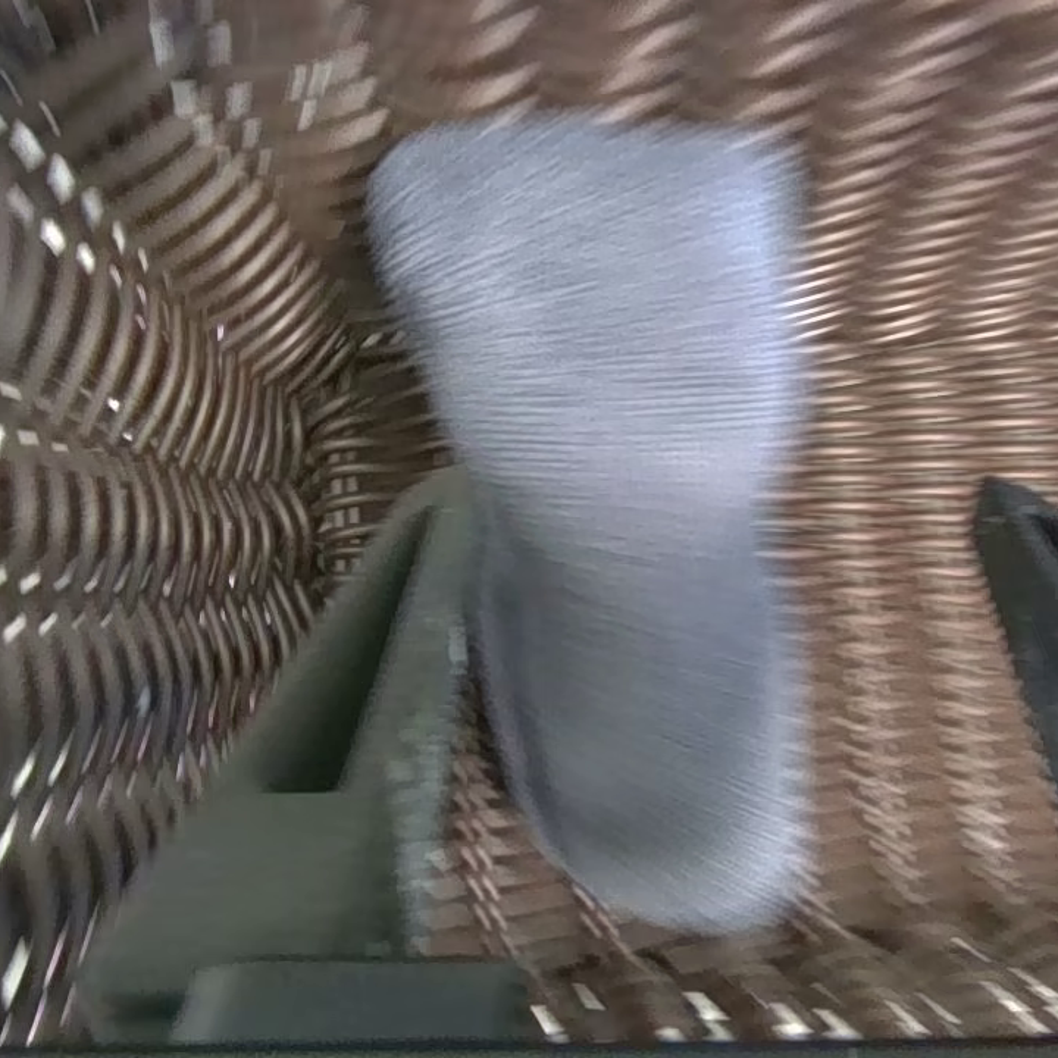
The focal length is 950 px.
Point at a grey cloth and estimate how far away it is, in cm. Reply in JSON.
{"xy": [579, 240], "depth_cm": 13.3}
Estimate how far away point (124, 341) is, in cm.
13.5
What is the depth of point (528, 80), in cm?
12.6
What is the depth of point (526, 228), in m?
0.132
